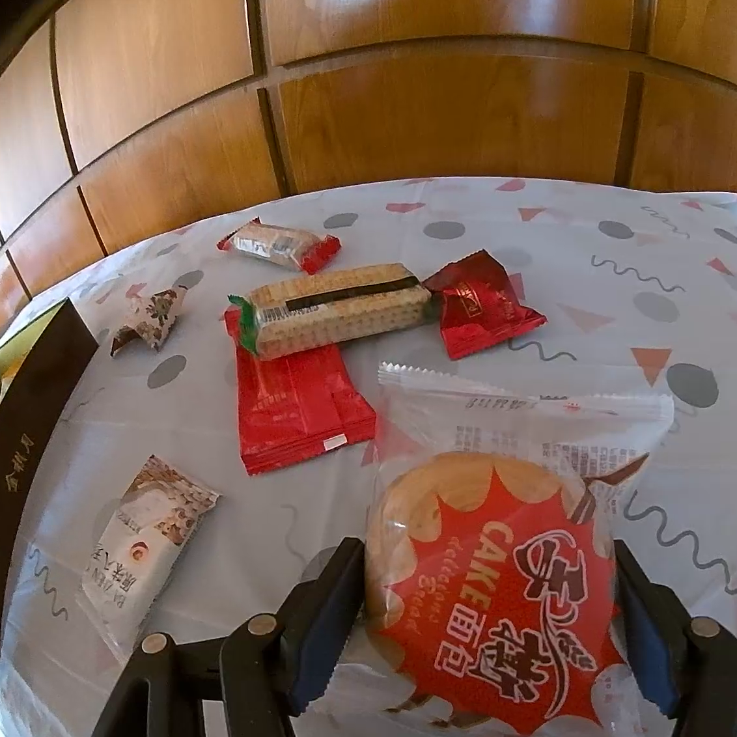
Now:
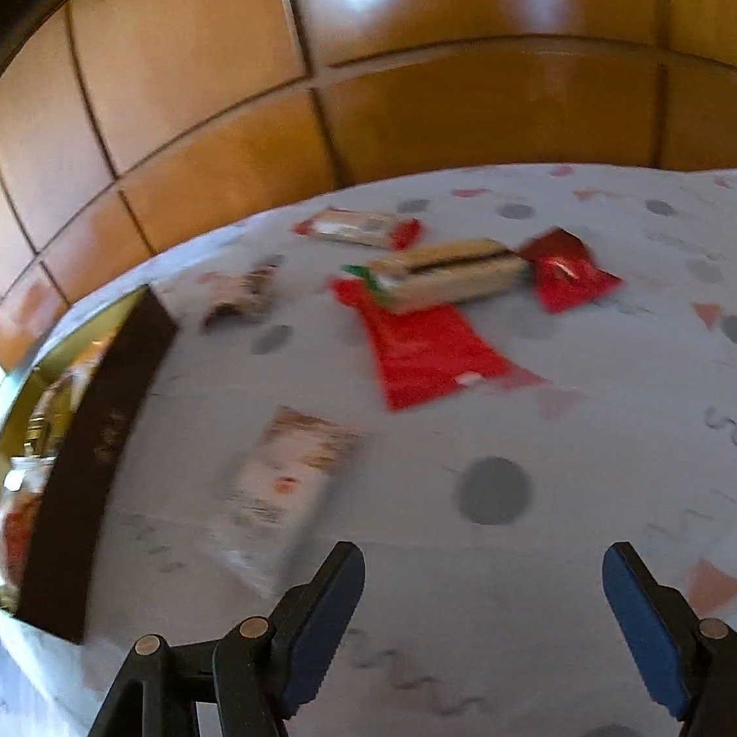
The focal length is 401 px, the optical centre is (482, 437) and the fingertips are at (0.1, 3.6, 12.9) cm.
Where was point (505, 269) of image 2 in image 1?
[406, 304]
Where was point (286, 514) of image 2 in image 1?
[136, 583]
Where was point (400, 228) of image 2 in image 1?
[314, 248]
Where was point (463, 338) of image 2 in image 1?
[337, 391]
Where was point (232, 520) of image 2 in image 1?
[97, 580]
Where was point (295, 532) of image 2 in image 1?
[143, 603]
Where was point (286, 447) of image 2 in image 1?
[145, 507]
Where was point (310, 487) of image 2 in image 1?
[159, 557]
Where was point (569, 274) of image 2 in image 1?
[477, 311]
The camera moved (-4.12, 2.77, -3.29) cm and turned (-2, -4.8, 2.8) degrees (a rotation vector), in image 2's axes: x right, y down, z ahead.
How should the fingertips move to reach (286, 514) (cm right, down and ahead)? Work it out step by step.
In image 1: (136, 583)
Lens distortion: too large to triangulate
Depth by eye ≈ 15.1 cm
Right of the camera ≈ -8.2 cm
Down from the camera ≈ 3.2 cm
Offset = (right, down, depth) − fingertips = (-8.2, 3.2, 15.1) − (0.1, 3.6, 12.9) = (-8.3, -0.4, 2.2) cm
Is that point where the fingertips would close? no
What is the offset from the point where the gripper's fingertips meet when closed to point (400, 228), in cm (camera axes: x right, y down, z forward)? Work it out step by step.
In image 1: (314, 248)
Lens distortion: too large to triangulate
Depth by eye ≈ 27.9 cm
Right of the camera ≈ -6.4 cm
Down from the camera ≈ -16.3 cm
Offset = (right, down, depth) − fingertips = (-6.4, -16.3, 27.9) − (0.1, 3.6, 12.9) = (-6.5, -19.9, 15.0) cm
Is that point where the fingertips would close? no
